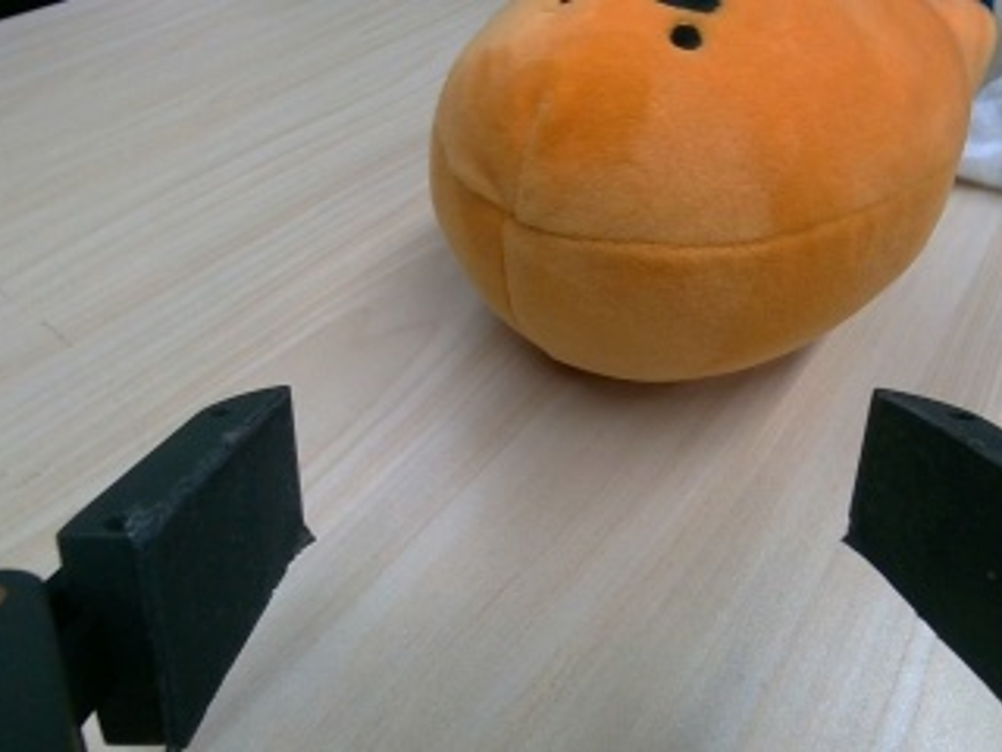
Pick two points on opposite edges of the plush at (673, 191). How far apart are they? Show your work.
Real size ≈ 12.5 cm
Edge pixels: (433, 191), (950, 191)
Size in pixels = 950 - 433 = 517 px
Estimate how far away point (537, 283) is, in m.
0.158
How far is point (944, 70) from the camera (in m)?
0.154
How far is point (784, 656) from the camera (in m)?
0.147
